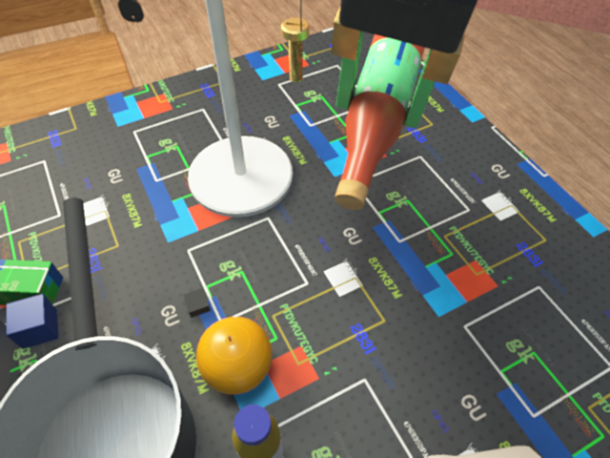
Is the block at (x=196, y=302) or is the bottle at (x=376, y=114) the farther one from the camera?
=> block
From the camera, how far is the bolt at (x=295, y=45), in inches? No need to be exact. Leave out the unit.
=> 22
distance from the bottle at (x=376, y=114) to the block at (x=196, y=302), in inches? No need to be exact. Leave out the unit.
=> 12
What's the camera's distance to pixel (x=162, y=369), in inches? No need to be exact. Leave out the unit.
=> 20
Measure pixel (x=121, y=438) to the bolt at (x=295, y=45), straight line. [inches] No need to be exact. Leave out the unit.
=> 18
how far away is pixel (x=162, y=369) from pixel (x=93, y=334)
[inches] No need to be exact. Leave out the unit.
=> 3
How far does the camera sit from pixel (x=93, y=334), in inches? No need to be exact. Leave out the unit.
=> 20
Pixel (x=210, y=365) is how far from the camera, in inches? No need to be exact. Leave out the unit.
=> 20
